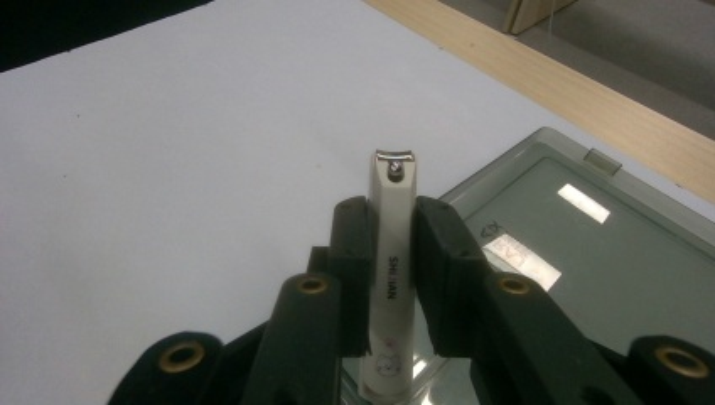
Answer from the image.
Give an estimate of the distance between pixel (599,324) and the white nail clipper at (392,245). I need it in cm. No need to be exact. 15
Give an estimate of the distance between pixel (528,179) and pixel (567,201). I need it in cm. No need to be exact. 3
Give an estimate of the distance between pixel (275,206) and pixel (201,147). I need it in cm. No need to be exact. 7
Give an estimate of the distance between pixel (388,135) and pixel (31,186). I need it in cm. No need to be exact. 23
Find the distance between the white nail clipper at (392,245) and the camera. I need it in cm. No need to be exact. 9
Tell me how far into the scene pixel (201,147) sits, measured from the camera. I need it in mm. 246
